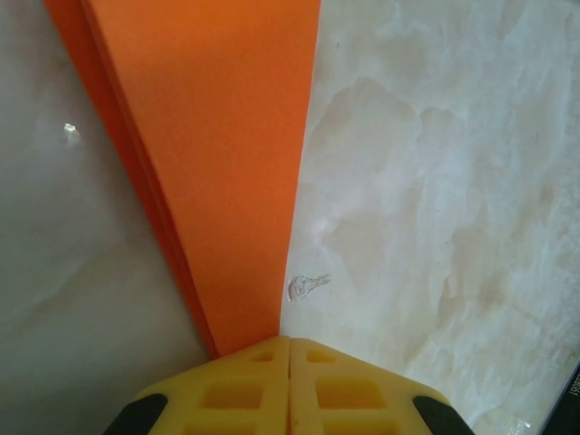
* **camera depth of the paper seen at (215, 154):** 6.9 cm.
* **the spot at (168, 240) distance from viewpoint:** 7.0 cm.
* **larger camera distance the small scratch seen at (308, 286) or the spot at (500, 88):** The spot at (500, 88).
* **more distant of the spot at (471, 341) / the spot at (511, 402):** The spot at (511, 402).
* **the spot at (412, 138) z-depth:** 11.6 cm.
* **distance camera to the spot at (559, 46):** 17.9 cm.
